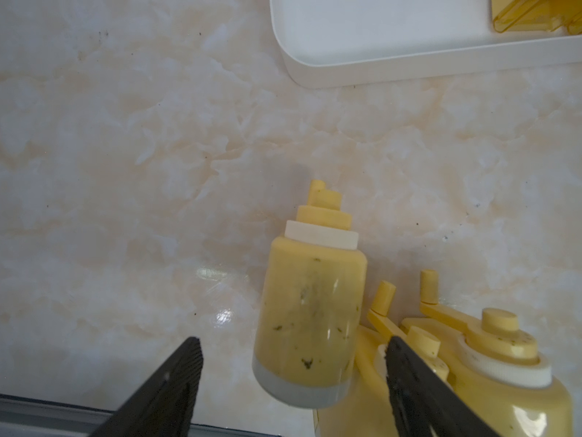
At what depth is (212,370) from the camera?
183mm

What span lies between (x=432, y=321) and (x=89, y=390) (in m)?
0.249

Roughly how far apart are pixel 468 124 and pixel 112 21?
0.276 meters

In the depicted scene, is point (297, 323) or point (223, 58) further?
point (223, 58)

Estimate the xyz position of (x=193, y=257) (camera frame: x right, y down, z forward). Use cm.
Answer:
(-7.2, 2.7, 18.3)

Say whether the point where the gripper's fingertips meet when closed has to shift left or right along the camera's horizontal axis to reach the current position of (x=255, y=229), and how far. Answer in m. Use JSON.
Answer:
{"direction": "left", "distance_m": 0.028}

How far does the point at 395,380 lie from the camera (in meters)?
0.088

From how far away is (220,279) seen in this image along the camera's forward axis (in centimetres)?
18.2

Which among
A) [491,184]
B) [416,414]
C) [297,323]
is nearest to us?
[416,414]

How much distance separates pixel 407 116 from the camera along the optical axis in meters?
0.179

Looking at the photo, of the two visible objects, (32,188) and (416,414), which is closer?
(416,414)

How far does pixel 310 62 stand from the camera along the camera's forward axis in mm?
179

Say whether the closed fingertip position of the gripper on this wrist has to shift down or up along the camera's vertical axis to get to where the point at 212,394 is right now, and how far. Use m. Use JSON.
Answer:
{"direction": "down", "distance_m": 0.073}

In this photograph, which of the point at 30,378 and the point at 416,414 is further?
the point at 30,378

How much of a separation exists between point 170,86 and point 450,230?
23.1 centimetres

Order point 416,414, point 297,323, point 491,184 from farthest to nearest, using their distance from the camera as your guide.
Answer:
point 491,184 → point 297,323 → point 416,414

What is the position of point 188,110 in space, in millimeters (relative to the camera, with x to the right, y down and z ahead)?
(-77, -76, 182)

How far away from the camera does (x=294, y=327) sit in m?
0.098

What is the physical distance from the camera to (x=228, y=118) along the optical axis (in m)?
0.182

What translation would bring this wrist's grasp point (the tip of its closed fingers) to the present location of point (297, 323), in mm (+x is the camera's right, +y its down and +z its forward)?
(1, -10, 1)

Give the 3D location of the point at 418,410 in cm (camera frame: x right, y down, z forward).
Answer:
(3.9, 5.4, 7.5)

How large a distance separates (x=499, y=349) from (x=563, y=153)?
16.2 cm

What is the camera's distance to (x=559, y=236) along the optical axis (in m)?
0.178

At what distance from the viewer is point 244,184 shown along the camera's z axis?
181 mm

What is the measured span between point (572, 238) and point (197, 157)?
28.3 centimetres

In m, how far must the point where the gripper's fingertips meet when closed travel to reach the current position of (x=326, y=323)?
0.016

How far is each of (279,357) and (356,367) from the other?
5.0cm
